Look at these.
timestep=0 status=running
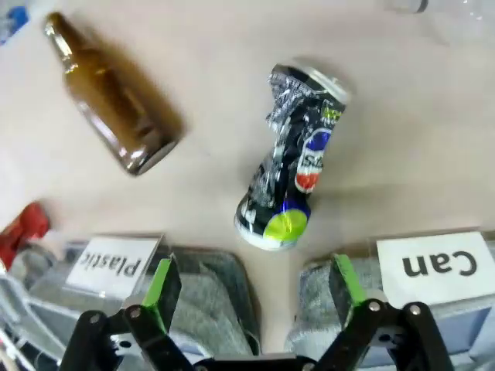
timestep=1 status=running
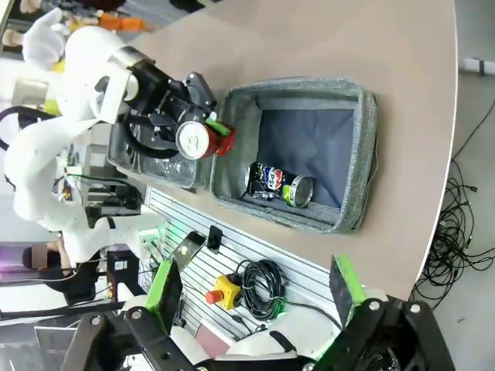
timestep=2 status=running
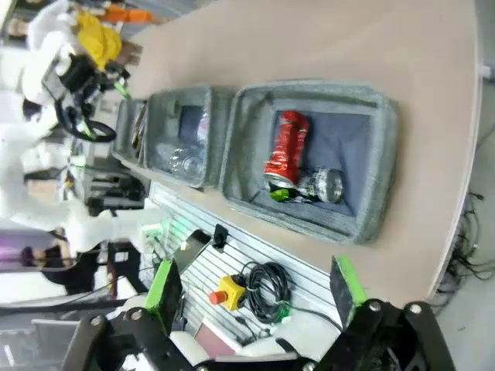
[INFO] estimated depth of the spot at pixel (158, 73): 0.945 m
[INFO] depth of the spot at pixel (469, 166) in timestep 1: 0.835 m
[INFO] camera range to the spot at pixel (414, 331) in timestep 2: 0.078 m
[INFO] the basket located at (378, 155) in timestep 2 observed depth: 0.331 m
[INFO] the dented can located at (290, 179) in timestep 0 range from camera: 0.191 m
